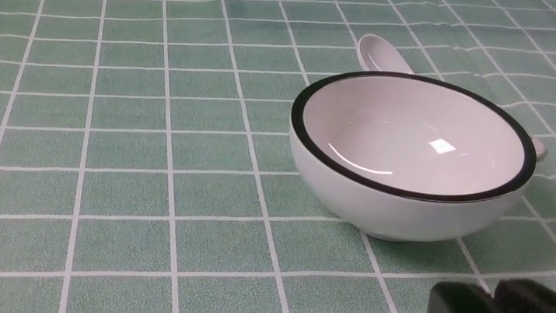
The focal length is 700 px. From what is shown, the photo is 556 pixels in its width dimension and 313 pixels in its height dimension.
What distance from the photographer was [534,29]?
1.947 feet

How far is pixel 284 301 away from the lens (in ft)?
1.024

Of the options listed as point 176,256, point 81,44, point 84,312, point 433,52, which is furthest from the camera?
point 433,52

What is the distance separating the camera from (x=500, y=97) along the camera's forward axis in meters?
0.492

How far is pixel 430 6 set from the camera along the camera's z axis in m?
0.610

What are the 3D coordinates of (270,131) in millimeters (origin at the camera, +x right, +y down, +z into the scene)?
(-5, -15, 424)

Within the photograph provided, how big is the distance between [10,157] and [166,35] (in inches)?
7.13

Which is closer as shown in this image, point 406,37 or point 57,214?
point 57,214

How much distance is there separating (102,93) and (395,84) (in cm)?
18.2

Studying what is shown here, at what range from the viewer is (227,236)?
34.2 centimetres

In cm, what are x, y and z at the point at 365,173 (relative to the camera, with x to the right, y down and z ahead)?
(4.4, 0.8, 35.8)

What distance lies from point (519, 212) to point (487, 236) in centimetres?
3.1

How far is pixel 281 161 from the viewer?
1.309 ft

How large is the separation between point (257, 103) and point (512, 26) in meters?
0.259

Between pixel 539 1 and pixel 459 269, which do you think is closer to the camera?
pixel 459 269

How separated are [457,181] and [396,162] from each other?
0.033m

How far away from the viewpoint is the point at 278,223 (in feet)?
1.161

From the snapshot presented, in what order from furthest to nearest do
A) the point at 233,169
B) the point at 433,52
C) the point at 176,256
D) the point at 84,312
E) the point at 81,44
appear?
the point at 433,52
the point at 81,44
the point at 233,169
the point at 176,256
the point at 84,312

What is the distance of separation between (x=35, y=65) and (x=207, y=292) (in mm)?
229

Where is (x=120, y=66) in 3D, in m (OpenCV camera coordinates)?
(-0.106, -0.061, 0.469)

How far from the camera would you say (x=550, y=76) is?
528 mm

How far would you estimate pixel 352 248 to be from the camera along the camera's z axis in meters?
0.346
